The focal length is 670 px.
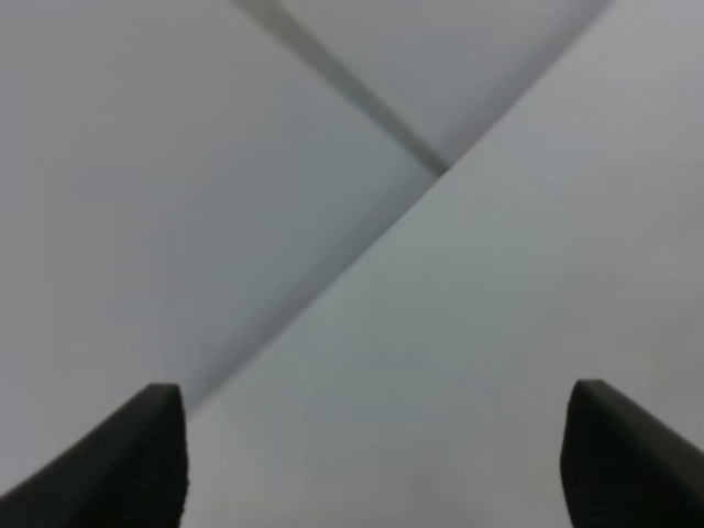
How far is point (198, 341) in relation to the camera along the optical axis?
42.5 cm

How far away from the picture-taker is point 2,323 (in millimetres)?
370

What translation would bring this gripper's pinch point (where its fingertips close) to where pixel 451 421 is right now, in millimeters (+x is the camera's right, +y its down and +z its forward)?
(37, 36, 165)

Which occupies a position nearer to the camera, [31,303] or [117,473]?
[117,473]

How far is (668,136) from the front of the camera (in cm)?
28.4

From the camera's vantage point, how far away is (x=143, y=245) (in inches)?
15.26

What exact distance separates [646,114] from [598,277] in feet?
0.260

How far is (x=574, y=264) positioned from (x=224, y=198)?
0.686ft

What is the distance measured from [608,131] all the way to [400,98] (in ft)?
0.471

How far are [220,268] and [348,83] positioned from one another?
0.137 meters

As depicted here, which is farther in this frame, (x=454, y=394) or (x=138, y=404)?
(x=454, y=394)

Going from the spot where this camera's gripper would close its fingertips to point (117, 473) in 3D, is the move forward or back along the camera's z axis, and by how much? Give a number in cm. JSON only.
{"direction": "back", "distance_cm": 3.1}

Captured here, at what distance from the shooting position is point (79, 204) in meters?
0.364

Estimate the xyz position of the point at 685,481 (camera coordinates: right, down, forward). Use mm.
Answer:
(42, 27, 87)

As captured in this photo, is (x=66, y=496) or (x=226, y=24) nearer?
(x=66, y=496)

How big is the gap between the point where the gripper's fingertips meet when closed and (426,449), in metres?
0.176

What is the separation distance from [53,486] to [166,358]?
34.5cm

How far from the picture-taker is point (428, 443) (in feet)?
0.955

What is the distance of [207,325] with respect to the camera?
0.424 meters

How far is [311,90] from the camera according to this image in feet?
1.302

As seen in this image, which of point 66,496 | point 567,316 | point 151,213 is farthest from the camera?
point 151,213

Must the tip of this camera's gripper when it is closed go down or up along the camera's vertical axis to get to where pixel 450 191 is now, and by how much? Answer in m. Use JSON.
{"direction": "up", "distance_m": 0.071}

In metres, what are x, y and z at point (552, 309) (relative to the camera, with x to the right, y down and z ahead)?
(0.082, 0.017, 0.281)

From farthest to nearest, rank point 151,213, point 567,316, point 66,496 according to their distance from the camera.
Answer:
point 151,213, point 567,316, point 66,496

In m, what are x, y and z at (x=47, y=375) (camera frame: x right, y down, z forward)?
(-0.181, 0.063, 0.393)

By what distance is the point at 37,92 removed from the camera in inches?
13.25

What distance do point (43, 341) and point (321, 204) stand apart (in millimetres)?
182
